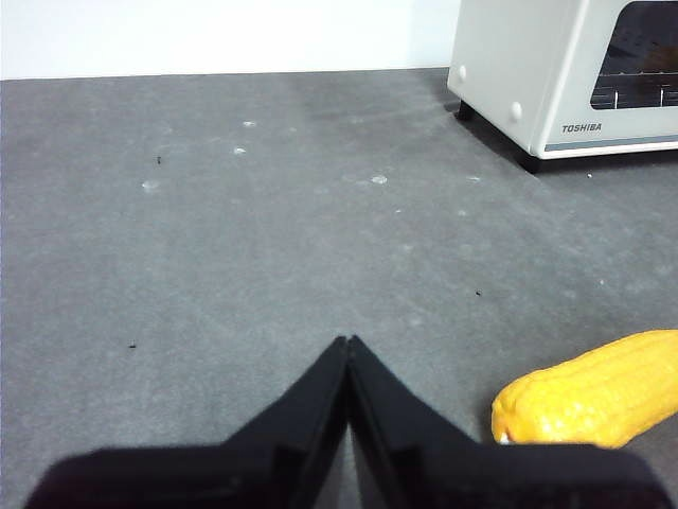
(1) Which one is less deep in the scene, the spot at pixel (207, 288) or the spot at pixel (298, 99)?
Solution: Weighing the spot at pixel (207, 288) against the spot at pixel (298, 99) for camera distance, the nearer is the spot at pixel (207, 288).
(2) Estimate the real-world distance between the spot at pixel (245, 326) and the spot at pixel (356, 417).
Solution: The Euclidean distance from the spot at pixel (245, 326) to the spot at pixel (356, 417) measures 19.7 cm.
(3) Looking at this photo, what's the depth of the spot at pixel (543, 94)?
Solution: The camera depth at the spot at pixel (543, 94) is 41.8 cm.
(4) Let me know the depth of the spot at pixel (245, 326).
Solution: The spot at pixel (245, 326) is at a depth of 29.3 cm.
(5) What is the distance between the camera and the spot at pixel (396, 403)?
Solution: The z-distance from the camera to the spot at pixel (396, 403) is 9.1 cm.
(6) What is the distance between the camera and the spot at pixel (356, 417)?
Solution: From the lens, the spot at pixel (356, 417) is about 10.6 cm away.
